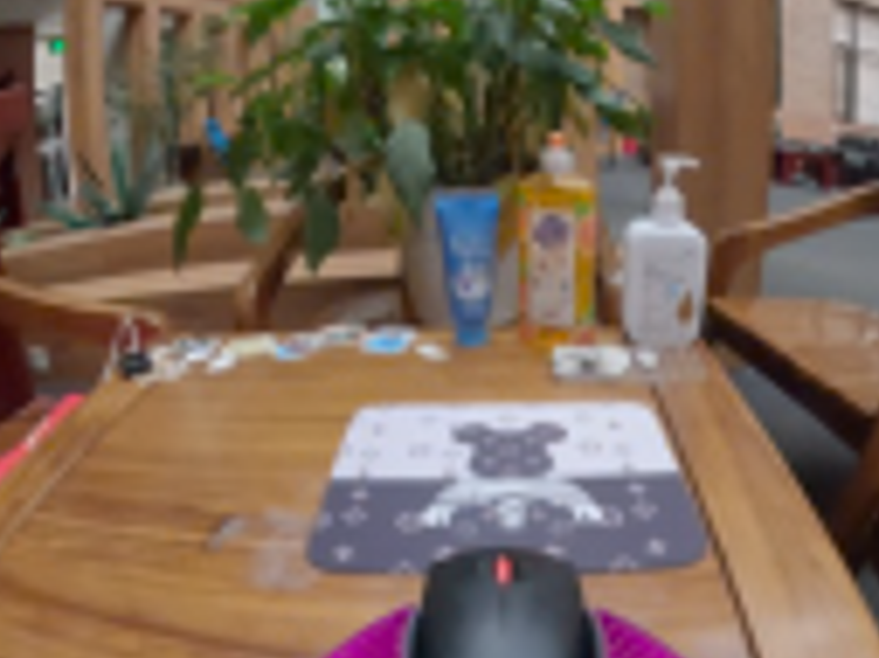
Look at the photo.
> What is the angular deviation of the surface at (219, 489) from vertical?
90°
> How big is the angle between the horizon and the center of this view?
21°
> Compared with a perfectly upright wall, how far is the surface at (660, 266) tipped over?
1°
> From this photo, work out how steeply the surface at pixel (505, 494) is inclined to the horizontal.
1°
